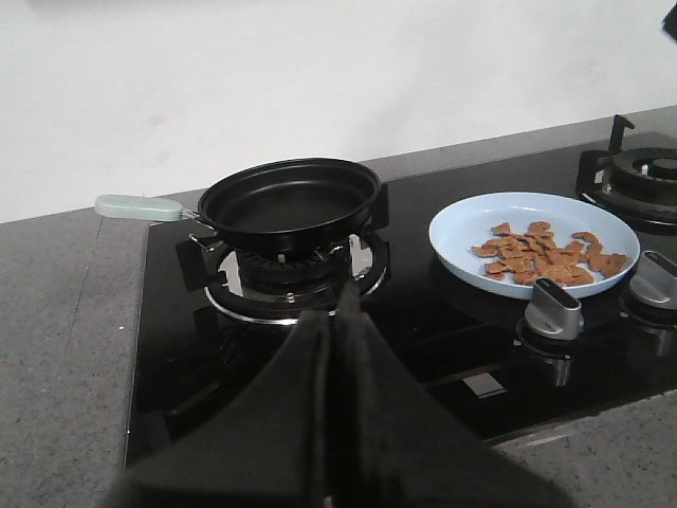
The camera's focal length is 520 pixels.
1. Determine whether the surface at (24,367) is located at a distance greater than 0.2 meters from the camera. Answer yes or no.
Yes.
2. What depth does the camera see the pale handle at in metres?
It's 0.41 meters away.
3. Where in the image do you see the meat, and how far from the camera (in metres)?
(544,254), 0.47 meters
